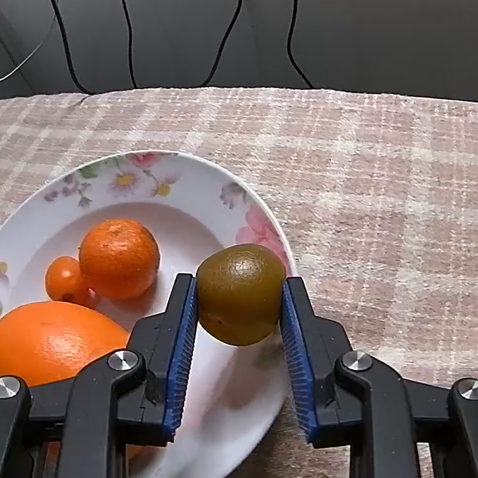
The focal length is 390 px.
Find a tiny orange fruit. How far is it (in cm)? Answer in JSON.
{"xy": [118, 253], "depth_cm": 16.5}
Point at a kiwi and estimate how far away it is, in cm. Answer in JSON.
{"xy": [240, 281], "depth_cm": 11.4}
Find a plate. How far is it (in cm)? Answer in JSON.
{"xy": [195, 208], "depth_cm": 18.9}
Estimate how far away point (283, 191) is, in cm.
21.2
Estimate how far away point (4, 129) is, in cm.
33.1
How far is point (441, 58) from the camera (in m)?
0.33
